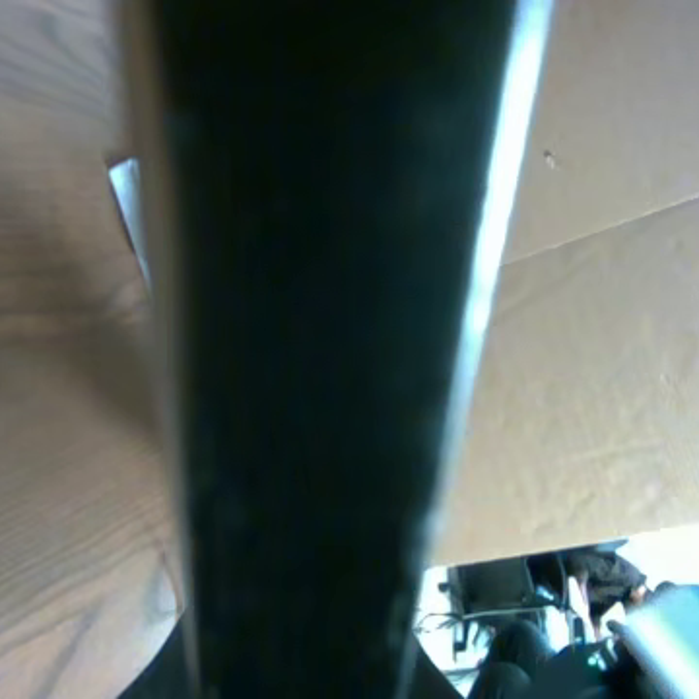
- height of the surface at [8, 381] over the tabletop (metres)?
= 0.000
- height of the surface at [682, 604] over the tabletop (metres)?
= 0.330
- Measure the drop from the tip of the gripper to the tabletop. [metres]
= 0.276
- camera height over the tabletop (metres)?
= 0.324
